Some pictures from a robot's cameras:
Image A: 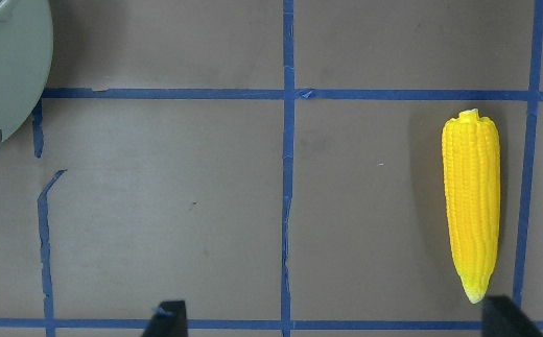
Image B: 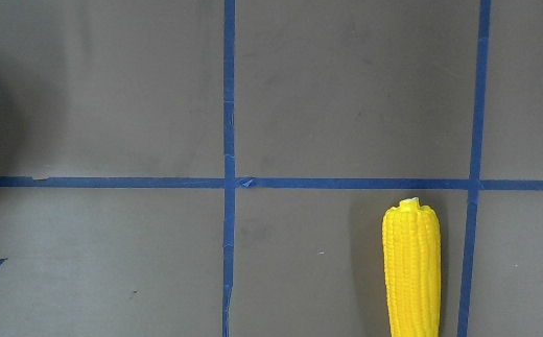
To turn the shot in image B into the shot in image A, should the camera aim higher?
No
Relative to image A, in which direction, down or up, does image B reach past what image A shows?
Up
